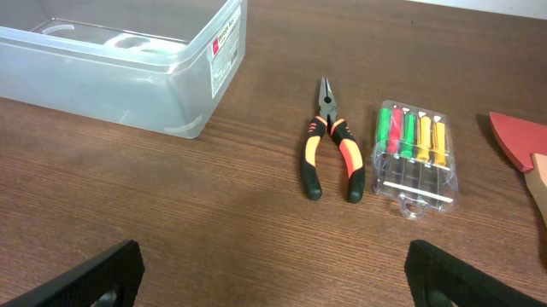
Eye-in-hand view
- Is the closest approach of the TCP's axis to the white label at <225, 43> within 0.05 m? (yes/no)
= No
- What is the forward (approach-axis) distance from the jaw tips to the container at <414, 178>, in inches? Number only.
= 5.5
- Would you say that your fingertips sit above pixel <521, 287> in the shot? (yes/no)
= Yes
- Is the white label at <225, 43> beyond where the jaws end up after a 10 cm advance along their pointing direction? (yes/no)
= Yes
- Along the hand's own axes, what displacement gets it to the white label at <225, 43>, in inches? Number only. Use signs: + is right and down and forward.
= (-1.8, -2.2, 8.3)
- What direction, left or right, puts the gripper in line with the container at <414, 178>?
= right
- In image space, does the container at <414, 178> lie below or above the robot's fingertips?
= Above
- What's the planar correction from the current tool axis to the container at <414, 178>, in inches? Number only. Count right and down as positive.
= (4.9, 2.0)
